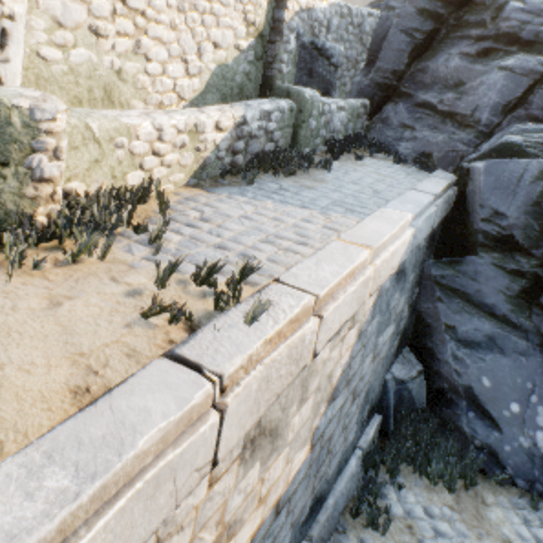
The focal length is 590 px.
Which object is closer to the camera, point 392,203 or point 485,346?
point 392,203

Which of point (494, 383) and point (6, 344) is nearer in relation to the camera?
point (6, 344)

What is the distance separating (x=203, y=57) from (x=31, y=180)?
167 inches

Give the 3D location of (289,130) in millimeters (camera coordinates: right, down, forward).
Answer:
(284, -2331, 9311)

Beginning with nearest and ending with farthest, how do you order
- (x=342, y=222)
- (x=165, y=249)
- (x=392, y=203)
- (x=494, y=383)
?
(x=165, y=249) < (x=342, y=222) < (x=392, y=203) < (x=494, y=383)

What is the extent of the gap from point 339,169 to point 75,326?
22.0 ft

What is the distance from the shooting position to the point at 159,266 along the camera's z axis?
436cm

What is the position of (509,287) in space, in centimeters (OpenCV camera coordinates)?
(340, 14, 896)

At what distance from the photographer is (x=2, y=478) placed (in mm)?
2366

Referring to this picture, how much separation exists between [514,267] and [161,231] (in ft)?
19.5

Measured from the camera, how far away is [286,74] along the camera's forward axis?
10.00 m

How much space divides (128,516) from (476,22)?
11372 millimetres

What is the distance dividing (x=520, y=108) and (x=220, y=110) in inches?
211

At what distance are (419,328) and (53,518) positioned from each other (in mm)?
8380

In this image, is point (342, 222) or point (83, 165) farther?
point (342, 222)

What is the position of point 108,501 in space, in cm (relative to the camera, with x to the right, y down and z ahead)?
(-68, 91, 257)

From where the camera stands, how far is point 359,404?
24.5 feet

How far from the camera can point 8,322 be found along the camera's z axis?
358 centimetres

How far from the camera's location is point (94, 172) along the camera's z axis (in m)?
5.40

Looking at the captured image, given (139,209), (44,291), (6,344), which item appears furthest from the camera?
(139,209)

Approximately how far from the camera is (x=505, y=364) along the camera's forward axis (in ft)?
28.9

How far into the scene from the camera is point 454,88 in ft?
36.4

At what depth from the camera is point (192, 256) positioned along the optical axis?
5.06 m
